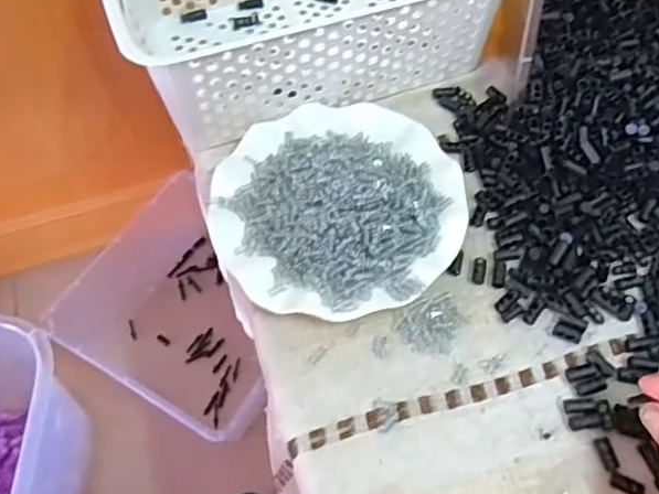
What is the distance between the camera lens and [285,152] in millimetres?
480

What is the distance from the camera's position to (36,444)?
2.158 ft

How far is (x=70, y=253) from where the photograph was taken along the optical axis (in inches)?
39.32

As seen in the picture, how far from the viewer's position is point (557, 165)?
0.460 meters

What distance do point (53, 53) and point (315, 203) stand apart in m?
0.461

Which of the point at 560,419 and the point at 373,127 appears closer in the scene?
the point at 560,419

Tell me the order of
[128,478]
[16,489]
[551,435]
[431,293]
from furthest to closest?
[128,478], [16,489], [431,293], [551,435]

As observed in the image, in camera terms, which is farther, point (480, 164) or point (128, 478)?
point (128, 478)

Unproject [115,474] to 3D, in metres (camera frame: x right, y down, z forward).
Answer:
(-0.280, 0.298, 0.865)

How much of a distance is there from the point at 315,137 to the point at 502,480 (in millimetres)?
279

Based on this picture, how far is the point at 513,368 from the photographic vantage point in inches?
16.00

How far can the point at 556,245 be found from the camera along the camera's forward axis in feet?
1.426

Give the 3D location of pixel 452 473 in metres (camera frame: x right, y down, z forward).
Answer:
(0.074, 0.134, 0.379)

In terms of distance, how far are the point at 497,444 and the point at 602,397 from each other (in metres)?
0.073

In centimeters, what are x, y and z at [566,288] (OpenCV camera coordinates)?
(16.5, 2.8, 42.4)

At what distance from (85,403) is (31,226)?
284 millimetres

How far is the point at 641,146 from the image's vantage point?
45.7 centimetres

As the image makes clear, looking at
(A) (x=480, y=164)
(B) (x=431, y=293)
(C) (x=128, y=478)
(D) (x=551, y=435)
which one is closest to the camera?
(D) (x=551, y=435)

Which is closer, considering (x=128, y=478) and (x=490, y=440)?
(x=490, y=440)

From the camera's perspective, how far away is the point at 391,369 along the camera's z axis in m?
0.410

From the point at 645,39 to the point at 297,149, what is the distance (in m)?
0.317

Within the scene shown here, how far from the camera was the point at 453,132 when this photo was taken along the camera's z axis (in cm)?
51.0

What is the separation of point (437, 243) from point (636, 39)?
0.264 meters
